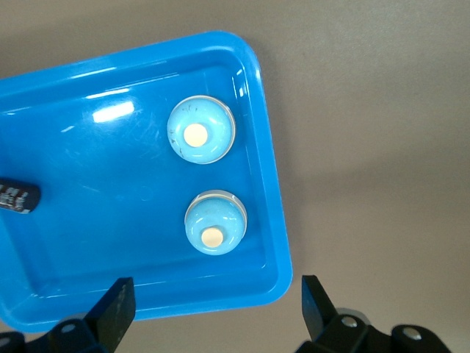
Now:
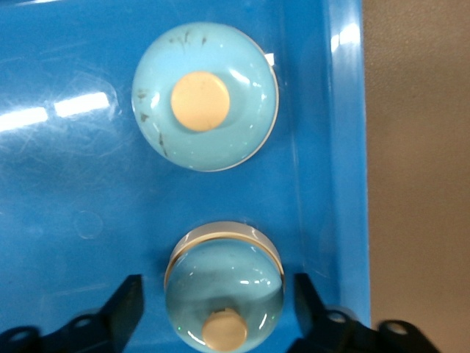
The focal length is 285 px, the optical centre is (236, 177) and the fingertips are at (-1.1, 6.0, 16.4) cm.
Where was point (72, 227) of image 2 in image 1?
[137, 195]
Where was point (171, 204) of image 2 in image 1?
[187, 181]
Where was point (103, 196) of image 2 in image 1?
[153, 178]
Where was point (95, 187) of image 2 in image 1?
[149, 173]
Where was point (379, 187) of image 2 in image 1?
[287, 168]
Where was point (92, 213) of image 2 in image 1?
[147, 187]
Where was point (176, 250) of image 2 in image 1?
[191, 203]
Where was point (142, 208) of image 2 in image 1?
[172, 184]
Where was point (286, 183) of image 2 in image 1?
[245, 169]
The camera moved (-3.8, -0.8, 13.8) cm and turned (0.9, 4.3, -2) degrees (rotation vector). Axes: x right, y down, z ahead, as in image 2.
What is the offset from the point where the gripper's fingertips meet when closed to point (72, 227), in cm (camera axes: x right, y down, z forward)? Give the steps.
Same point in image 1: (137, 195)
Lens distortion: small
With the camera's turn undone = (137, 195) rotated by (-0.9, -4.3, 2) degrees = (112, 196)
Disparity in x = 112 - 72 = 40 px
Pixels from centre = 112 - 236 = -124 px
Depth = (focal length * move right - pixels from centre * move ahead) / disparity = (285 * (-3.8) - (-124) * 13.8) / 40 = (-1083 - (-1711.2)) / 40 = 628.2 / 40 = 15.7 cm
Right of the camera = (x - centre x) * depth / focal length = (72 - 236) * 15.7 / 285 = -9.0 cm
Down from the camera = (y - centre y) * depth / focal length = (227 - 177) * 15.7 / 285 = 2.8 cm
Offset = (right, down, depth) - fingertips = (-9.0, 2.8, 15.7) - (-1.1, 6.0, 16.4) = (-7.9, -3.2, -0.7) cm
If I closed now, would that point be between the fingertips? no
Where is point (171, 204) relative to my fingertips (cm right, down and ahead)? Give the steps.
Same point in image 1: (187, 181)
Lens distortion: small
With the camera's turn undone = (187, 181) rotated by (-0.9, -4.3, 2) degrees = (164, 183)
Disparity in y = 183 - 204 = -21 px
Pixels from centre = 183 - 177 = 6 px
Depth = (focal length * move down - pixels from centre * move ahead) / disparity = (285 * (-0.8) - 6 * 13.8) / (-21) = (-228 - 82.8) / (-21) = -310.8 / (-21) = 14.8 cm
Right of the camera = (x - centre x) * depth / focal length = (171 - 236) * 14.8 / 285 = -3.4 cm
Down from the camera = (y - centre y) * depth / focal length = (204 - 177) * 14.8 / 285 = 1.4 cm
Offset = (right, down, depth) - fingertips = (-3.4, 1.4, 14.8) - (-1.1, 6.0, 16.4) = (-2.3, -4.6, -1.6) cm
If I closed now, would that point be between the fingertips? no
